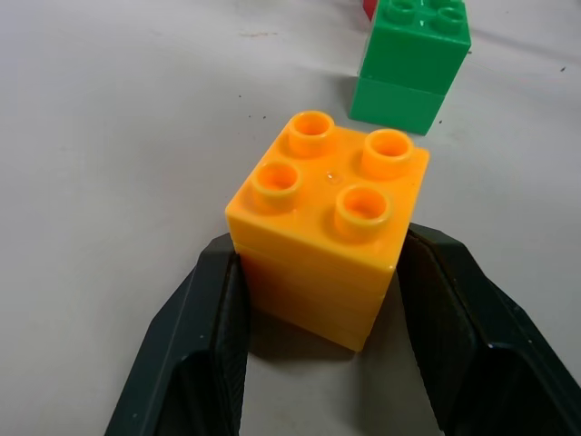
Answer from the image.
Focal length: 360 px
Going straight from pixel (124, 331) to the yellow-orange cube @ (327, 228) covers 2.3 inches.
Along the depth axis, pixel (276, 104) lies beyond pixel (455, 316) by 3.2 inches.
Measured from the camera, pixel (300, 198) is 2.9 inches away.
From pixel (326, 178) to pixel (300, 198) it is 0.3 inches.
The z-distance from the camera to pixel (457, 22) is 4.4 inches.
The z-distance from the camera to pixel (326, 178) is 3.1 inches.
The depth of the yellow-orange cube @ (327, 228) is 2.7 inches.
